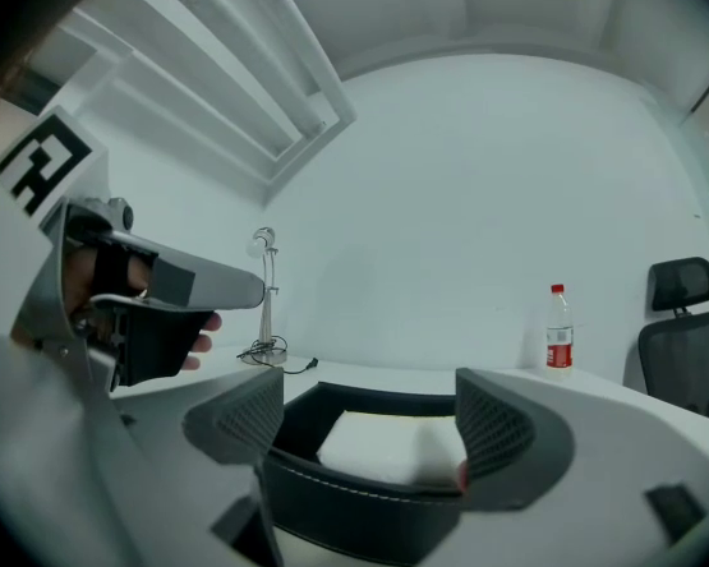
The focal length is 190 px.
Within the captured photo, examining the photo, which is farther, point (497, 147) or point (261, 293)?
point (497, 147)

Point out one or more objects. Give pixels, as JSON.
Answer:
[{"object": "tissue pack", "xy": [390, 447]}]

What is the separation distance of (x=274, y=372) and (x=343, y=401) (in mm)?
151

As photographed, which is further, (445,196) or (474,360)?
(445,196)

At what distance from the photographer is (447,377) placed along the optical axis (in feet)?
1.523

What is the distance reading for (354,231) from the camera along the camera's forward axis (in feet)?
2.307

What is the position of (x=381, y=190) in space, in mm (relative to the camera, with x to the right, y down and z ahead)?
(101, -353, 682)

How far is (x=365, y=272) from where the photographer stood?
0.662 m

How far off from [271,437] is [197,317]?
0.317 ft

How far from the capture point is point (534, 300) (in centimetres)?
43.5

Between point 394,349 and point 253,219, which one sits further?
point 253,219

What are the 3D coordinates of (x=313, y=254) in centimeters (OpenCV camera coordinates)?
(-16.6, -11.6, 76.5)

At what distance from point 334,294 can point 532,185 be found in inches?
31.75

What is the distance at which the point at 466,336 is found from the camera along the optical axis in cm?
50.6

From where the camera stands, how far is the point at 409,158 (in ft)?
2.148

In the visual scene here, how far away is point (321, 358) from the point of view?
27.11 inches

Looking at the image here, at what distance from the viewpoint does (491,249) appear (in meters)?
0.506

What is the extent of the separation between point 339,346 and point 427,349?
0.977 ft
